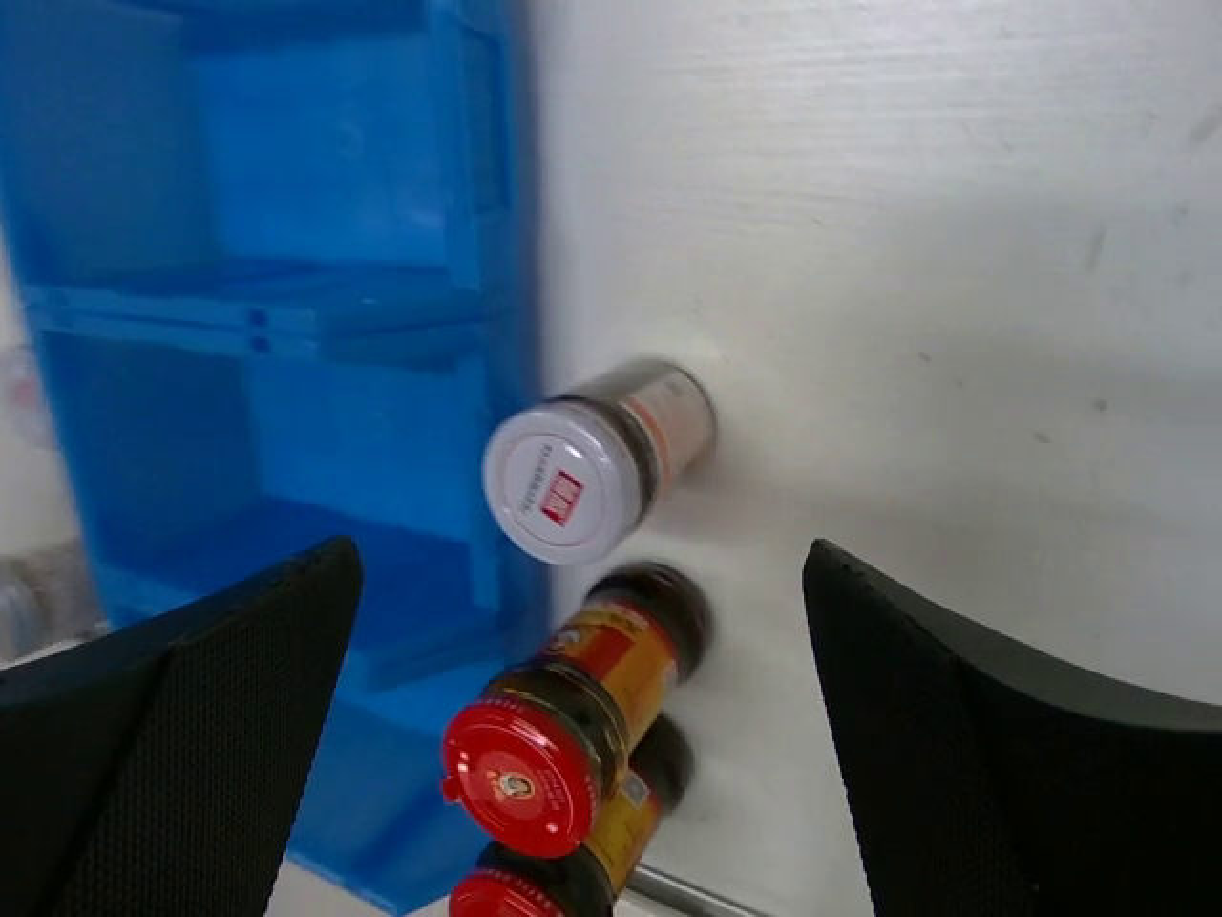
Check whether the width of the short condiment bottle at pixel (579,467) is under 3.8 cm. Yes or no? no
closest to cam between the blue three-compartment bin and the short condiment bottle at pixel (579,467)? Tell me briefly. The short condiment bottle, I think.
